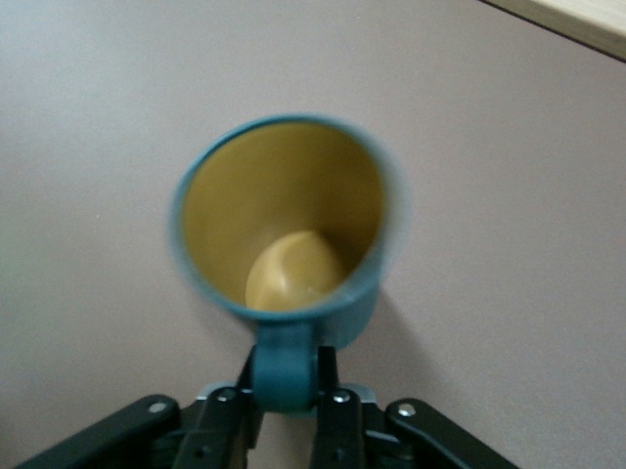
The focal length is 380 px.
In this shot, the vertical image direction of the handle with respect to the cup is down.
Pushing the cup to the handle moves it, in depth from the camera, closer
